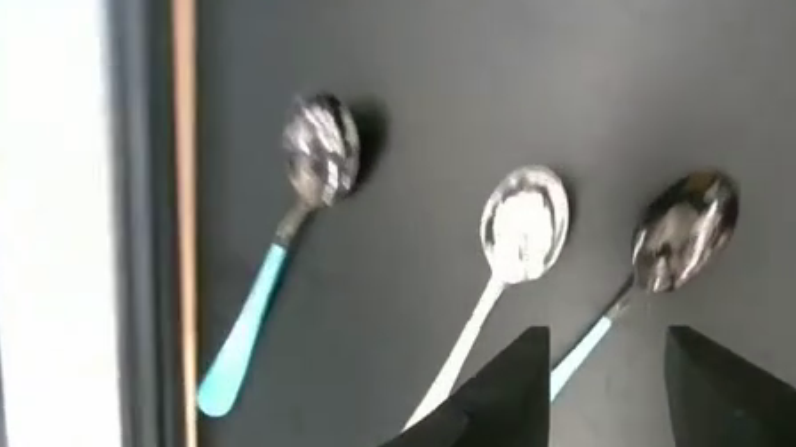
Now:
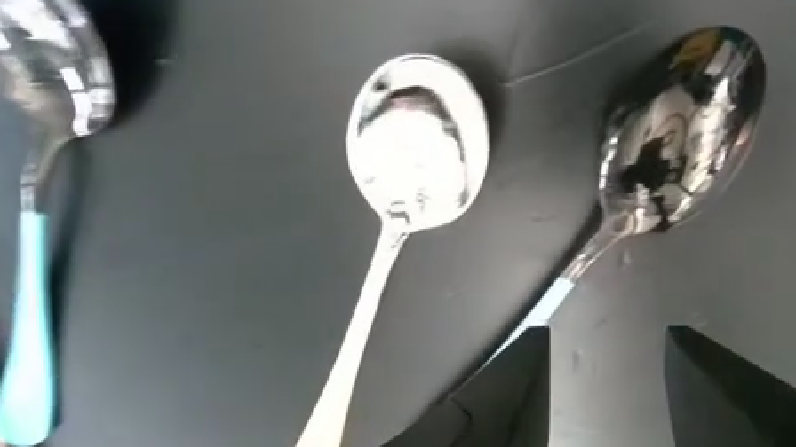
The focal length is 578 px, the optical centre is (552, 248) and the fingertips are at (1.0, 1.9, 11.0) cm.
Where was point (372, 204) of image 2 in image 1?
[489, 261]
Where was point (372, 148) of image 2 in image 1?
[500, 222]
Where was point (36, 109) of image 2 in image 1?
[305, 188]
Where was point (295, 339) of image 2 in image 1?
[418, 351]
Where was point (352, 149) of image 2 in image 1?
[484, 223]
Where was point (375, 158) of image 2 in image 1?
[500, 228]
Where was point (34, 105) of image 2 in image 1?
[305, 186]
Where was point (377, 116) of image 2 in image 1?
[502, 203]
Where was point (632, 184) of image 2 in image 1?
[653, 261]
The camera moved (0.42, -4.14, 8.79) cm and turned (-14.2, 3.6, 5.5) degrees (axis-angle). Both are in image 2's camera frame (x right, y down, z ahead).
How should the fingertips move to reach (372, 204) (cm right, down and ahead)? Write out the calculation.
Same point in image 1: (489, 261)
Lens distortion: small
With the camera's turn undone = (489, 261) rotated by (14.2, -3.6, -5.5) degrees = (444, 123)
Parallax in y = 123 - 204 = -81 px
Pixels from centre = 123 - 248 = -125 px
Depth = (focal length * move down - pixels from centre * move ahead) / parallax = (578 * (-4.14) - (-125) * 8.79) / (-81) = (-2392.92 - (-1098.75)) / (-81) = -1294.17 / (-81) = 16.0 cm
Right of the camera = (x - centre x) * depth / focal length = (372 - 552) * 16.0 / 578 = -5.0 cm
Down from the camera = (y - centre y) * depth / focal length = (204 - 248) * 16.0 / 578 = -1.2 cm
From the fingertips = (right, down, depth) - fingertips = (-5.0, -1.2, 16.0) - (1.0, 1.9, 11.0) = (-6.0, -3.1, 5.0) cm
Is that point where the fingertips would close? no
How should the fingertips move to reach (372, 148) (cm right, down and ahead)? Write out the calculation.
Same point in image 1: (500, 222)
Lens distortion: small
With the camera's turn undone = (500, 222) rotated by (14.2, -3.6, -5.5) degrees = (450, 80)
Parallax in x = 450 - 372 = 78 px
Pixels from centre = 450 - 552 = -102 px
Depth = (focal length * move right - pixels from centre * move ahead) / parallax = (578 * 0.42 - (-102) * 8.79) / 78 = (242.76 - (-896.58)) / 78 = 1139.34 / 78 = 14.6 cm
Right of the camera = (x - centre x) * depth / focal length = (372 - 552) * 14.6 / 578 = -4.5 cm
Down from the camera = (y - centre y) * depth / focal length = (148 - 248) * 14.6 / 578 = -2.5 cm
From the fingertips = (right, down, depth) - fingertips = (-4.5, -2.5, 14.6) - (1.0, 1.9, 11.0) = (-5.5, -4.4, 3.6) cm
Is that point where the fingertips would close? no
